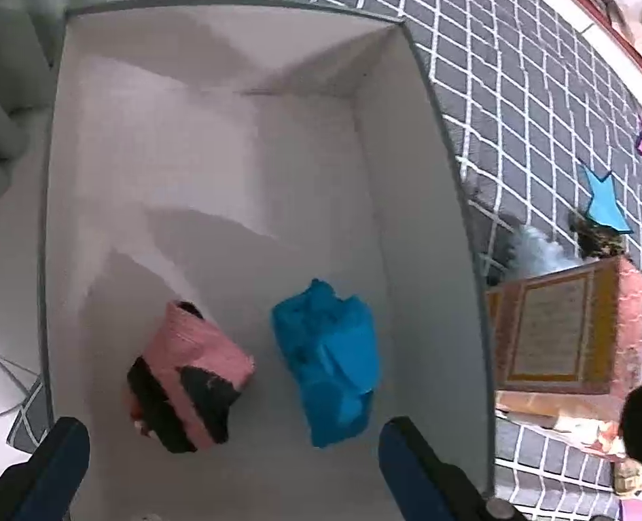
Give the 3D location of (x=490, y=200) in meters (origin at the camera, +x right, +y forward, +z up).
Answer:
(0.211, 0.484, 0.077)

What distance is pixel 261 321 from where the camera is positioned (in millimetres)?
259

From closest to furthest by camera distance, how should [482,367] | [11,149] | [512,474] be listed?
[482,367] → [512,474] → [11,149]

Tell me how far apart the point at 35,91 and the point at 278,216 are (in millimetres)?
659

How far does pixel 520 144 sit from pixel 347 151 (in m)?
0.342

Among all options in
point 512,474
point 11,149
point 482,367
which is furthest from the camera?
point 11,149

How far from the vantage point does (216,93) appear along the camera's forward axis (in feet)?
0.928

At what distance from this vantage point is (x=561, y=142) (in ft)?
1.743

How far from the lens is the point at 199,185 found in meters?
0.265

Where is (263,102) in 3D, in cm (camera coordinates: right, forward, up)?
(-3.8, 29.4, 11.9)

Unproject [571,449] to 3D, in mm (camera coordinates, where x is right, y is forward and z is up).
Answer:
(331, 418, -218)

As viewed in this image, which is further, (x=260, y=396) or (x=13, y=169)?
(x=13, y=169)

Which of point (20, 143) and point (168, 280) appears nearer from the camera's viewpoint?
point (168, 280)

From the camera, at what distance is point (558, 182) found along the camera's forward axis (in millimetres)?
521

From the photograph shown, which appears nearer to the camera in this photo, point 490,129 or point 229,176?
point 229,176

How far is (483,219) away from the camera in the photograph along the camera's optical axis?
475 mm

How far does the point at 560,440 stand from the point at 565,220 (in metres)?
0.287

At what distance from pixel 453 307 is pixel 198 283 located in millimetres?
155

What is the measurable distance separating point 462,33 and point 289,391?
562 mm

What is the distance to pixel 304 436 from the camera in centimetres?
25.0

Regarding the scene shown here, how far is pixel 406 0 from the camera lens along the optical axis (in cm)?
52.1

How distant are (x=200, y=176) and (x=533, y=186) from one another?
0.445 metres

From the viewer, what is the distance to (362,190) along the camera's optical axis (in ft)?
0.991
